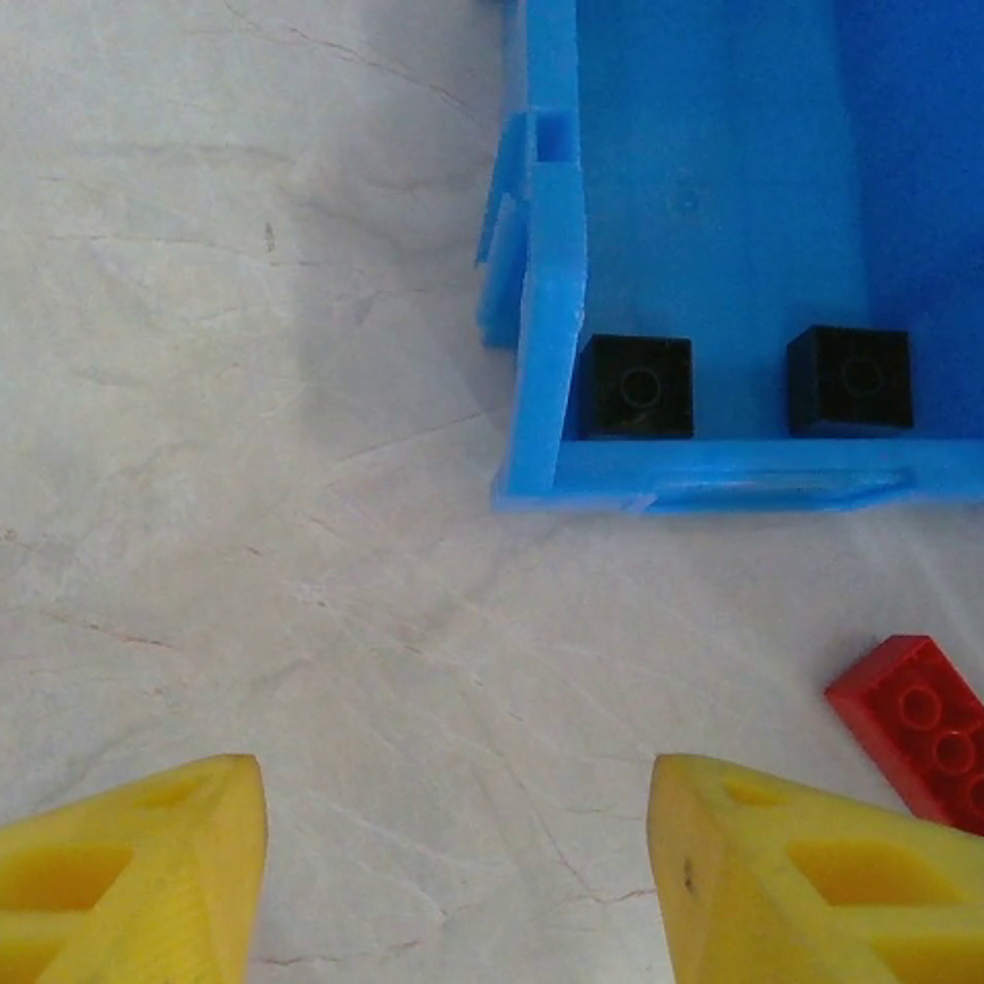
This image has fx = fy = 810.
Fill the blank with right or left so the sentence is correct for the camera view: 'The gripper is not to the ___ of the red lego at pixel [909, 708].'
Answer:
right
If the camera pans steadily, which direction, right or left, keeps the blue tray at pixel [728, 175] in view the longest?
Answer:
right
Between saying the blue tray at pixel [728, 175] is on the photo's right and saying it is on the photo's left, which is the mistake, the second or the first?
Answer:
the second
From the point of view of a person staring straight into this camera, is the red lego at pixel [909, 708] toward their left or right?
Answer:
left
